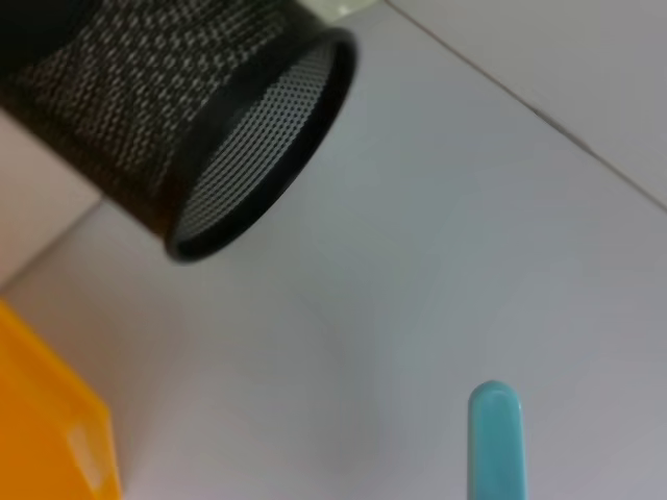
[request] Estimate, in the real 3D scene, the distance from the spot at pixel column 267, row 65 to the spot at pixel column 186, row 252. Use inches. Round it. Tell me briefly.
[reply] About 3 inches, straight-line.
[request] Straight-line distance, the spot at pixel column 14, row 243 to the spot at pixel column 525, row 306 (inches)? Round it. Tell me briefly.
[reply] Around 11 inches.
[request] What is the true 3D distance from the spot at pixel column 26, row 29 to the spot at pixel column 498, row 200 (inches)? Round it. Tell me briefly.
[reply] It's about 12 inches.
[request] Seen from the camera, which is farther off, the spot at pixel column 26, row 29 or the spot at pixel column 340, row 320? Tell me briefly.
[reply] the spot at pixel column 340, row 320
